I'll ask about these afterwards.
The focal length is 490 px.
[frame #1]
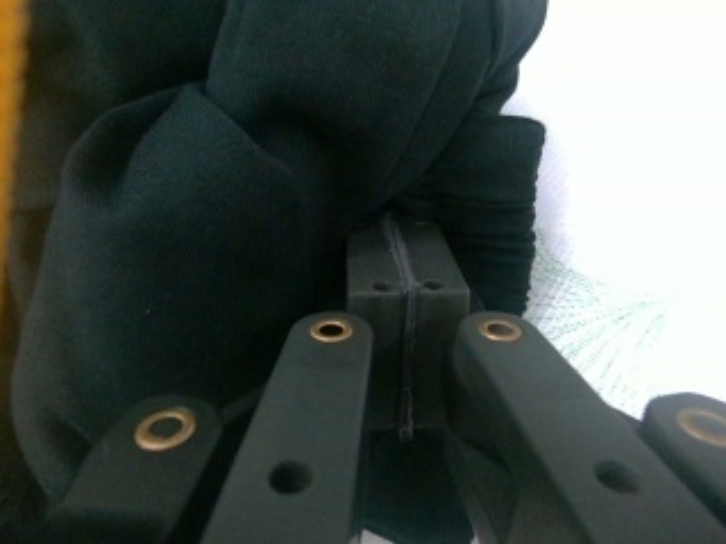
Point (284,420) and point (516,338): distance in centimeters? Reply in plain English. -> The distance separating point (284,420) and point (516,338) is roughly 3.6 centimetres.
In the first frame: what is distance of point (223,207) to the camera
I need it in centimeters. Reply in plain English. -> As far as I can tell, point (223,207) is 8.6 centimetres from the camera.
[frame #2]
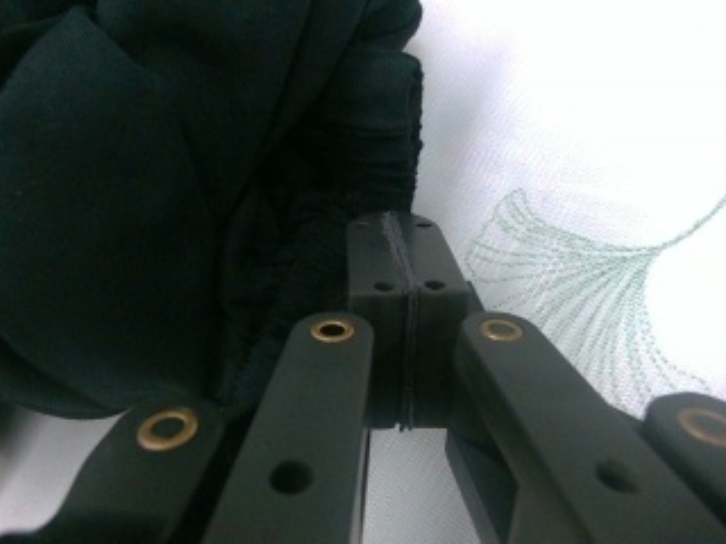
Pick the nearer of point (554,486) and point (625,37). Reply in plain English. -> Measured from the camera, the closer of point (554,486) and point (625,37) is point (554,486).
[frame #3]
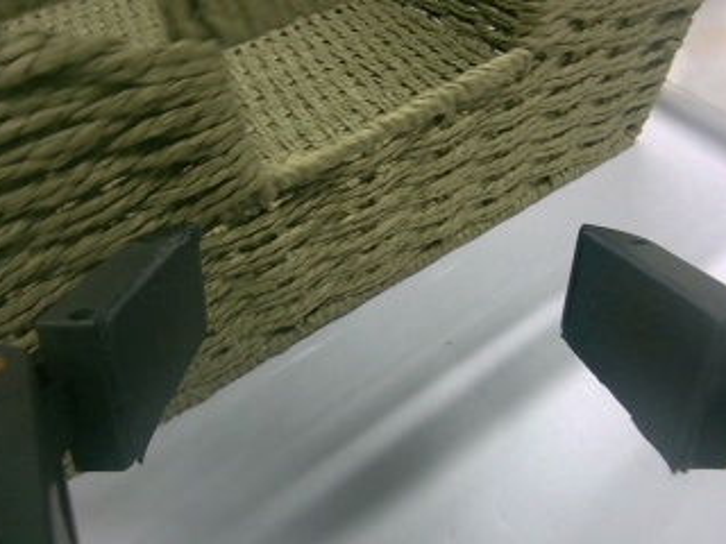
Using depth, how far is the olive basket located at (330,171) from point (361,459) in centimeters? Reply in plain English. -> The estimated distance from point (361,459) to the olive basket located at (330,171) is 7.9 centimetres.
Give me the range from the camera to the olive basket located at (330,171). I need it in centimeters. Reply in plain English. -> The distance from the camera to the olive basket located at (330,171) comes out to 11.9 centimetres.
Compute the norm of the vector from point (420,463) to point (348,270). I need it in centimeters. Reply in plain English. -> The real-world distance between point (420,463) and point (348,270) is approximately 5.9 centimetres.
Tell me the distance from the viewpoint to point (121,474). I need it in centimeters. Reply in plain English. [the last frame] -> The depth of point (121,474) is 13.9 centimetres.
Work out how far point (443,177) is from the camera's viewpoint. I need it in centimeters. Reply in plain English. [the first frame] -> Seen from the camera, point (443,177) lies at a depth of 11.5 centimetres.
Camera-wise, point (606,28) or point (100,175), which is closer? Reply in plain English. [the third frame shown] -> Of point (100,175) and point (606,28), the one nearer the lens is point (100,175).
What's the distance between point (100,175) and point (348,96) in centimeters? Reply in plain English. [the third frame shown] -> The distance from point (100,175) to point (348,96) is 17.7 centimetres.
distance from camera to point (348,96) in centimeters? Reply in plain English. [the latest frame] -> The scene depth at point (348,96) is 24.6 centimetres.
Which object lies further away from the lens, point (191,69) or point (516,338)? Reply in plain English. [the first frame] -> Between point (191,69) and point (516,338), the one lying at greater depth is point (191,69).
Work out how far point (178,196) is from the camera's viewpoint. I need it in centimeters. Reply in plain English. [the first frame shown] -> The estimated depth of point (178,196) from the camera is 8.3 centimetres.
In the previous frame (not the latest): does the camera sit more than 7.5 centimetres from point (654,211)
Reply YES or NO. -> YES
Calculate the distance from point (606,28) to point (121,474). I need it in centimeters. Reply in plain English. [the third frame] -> The 3D distance between point (606,28) and point (121,474) comes to 19.6 centimetres.
